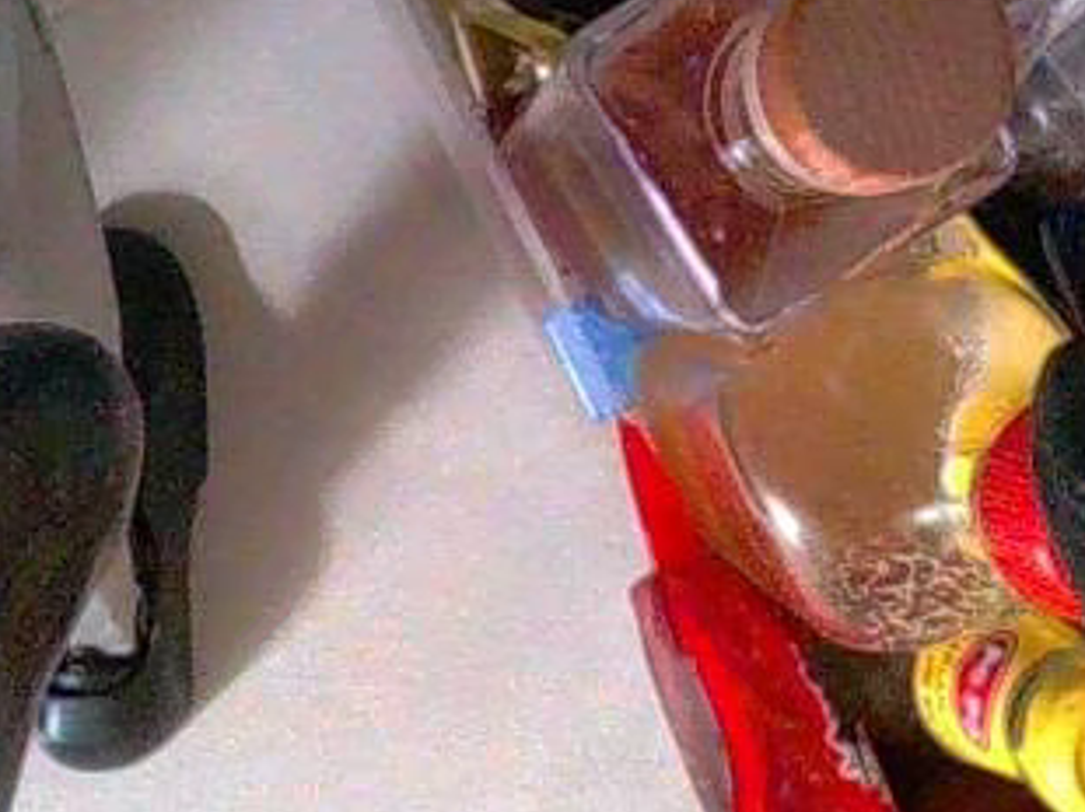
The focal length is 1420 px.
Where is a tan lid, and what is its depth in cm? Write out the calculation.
Position in the image: (887, 61)
Edges: (754, 68), (1013, 68)
Apparent size = 1013 − 754 = 259 px
Actual size ≈ 3.5 cm
Distance = focal length × actual size ÷ apparent size = 1420 × 3.5 ÷ 259 = 19.2 cm
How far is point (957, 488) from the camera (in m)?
0.28
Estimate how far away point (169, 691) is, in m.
0.58
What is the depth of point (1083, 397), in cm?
9.5
